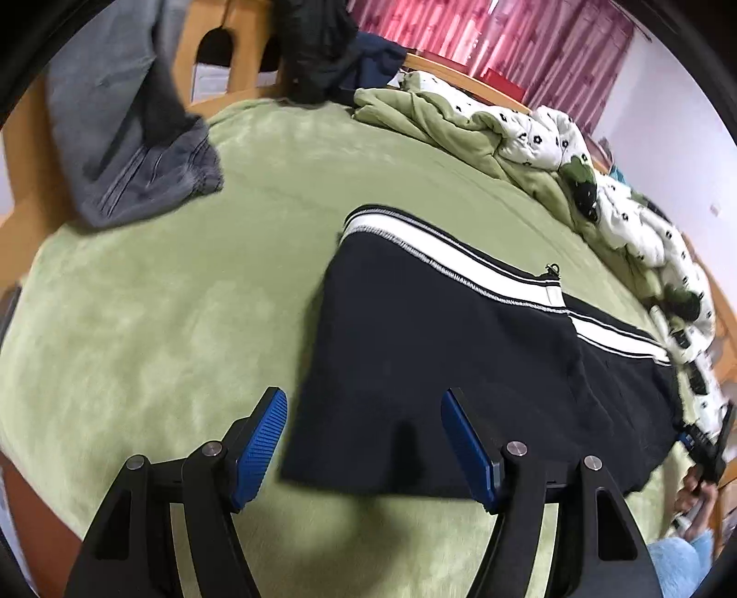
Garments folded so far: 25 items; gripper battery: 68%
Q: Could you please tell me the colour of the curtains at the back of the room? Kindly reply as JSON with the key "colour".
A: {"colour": "pink"}
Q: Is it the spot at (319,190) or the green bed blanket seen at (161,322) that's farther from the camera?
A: the spot at (319,190)
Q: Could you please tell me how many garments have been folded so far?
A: So far, 25 items have been folded.
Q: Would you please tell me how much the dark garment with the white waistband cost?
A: Sorry, the photo can't show that.
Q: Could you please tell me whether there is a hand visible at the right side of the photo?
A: Yes, there is.
